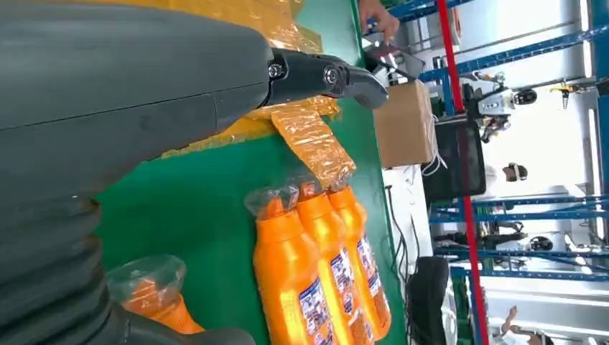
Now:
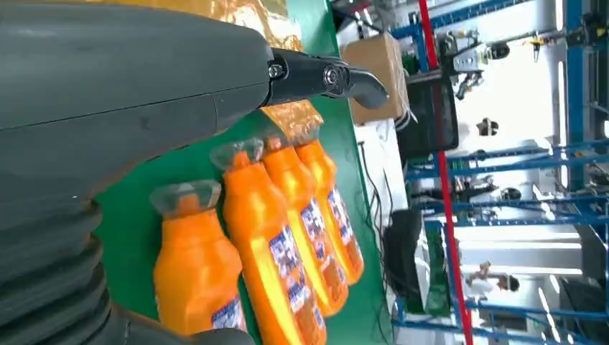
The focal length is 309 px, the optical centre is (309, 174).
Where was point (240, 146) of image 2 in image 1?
[276, 193]
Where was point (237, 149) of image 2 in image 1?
[272, 195]
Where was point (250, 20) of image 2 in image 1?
hidden
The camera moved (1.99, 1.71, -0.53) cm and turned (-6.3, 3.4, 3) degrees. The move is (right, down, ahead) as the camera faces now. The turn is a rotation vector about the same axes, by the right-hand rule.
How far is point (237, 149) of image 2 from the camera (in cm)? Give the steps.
Same point in image 1: (272, 195)
Lens distortion: small
With the camera's turn undone = (272, 195) rotated by (6.3, -3.4, -3) degrees = (254, 163)
Parallax in x = 254 - 237 = 17 px
Pixels from centre = 254 - 309 = -55 px
Depth = (focal length · move right - pixels from centre · move ahead) / parallax = (309 · 1.99 - (-55) · (-0.53)) / 17 = (614.91 - 29.15) / 17 = 585.76 / 17 = 34.5 cm
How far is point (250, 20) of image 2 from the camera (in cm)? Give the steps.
Same point in image 1: hidden, so can't triangulate
Estimated depth ≈ 43.1 cm
